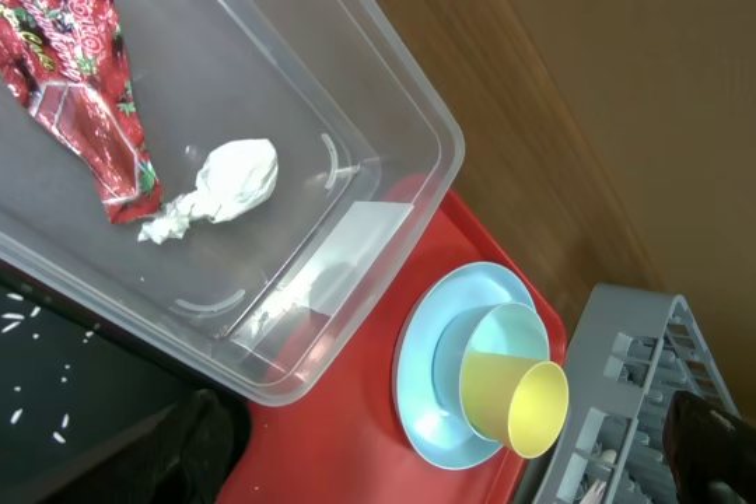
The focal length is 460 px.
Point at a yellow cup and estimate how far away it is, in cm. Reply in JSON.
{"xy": [513, 387], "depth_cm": 33.6}
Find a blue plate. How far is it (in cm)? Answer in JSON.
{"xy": [482, 284], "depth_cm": 42.5}
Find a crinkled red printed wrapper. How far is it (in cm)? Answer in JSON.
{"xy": [62, 53], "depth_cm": 21.3}
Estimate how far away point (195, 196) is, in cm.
24.5
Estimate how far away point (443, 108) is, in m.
0.266
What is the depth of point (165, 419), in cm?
7.6
